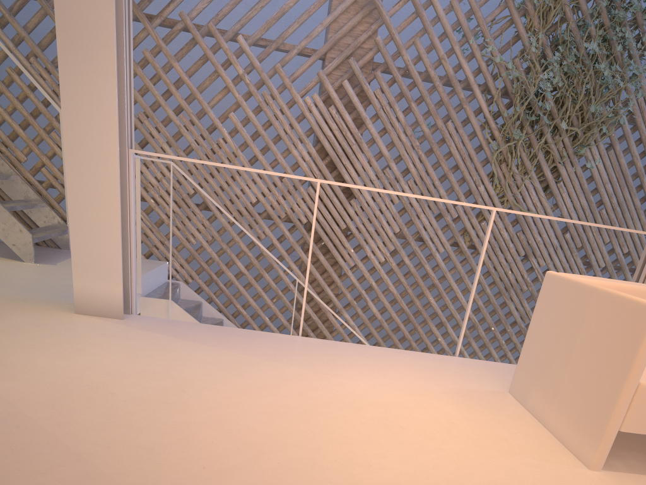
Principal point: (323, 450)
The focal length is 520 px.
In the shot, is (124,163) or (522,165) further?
(522,165)

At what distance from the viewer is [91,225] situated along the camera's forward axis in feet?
5.05

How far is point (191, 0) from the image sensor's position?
11.9 feet

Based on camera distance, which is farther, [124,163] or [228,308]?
[228,308]

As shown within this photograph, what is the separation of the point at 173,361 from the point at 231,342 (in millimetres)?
281

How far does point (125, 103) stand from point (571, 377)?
143 centimetres

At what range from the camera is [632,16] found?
105 inches

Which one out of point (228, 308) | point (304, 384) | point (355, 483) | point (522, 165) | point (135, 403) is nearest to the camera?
point (355, 483)

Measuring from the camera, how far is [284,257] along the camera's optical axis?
9.69ft

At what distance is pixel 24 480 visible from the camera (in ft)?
2.55

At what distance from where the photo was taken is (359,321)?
15.3 ft

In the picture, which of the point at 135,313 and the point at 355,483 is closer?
the point at 355,483

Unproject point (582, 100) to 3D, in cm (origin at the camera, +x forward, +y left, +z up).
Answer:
(278, -139, 187)

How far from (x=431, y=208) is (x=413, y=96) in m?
1.64

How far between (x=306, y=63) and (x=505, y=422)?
2.34 meters

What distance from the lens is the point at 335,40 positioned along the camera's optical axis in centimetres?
258

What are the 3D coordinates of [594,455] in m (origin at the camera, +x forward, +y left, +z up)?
(1.10, -0.58, -0.01)

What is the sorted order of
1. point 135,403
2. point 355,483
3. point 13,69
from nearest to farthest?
point 355,483 < point 135,403 < point 13,69

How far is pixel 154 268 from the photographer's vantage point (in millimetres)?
2615

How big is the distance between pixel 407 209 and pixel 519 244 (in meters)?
0.73

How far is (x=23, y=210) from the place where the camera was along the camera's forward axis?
8.75 ft

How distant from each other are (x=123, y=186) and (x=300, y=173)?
2966 mm

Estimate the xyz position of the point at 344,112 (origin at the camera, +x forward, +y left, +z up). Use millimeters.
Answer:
(2670, -112, 1744)
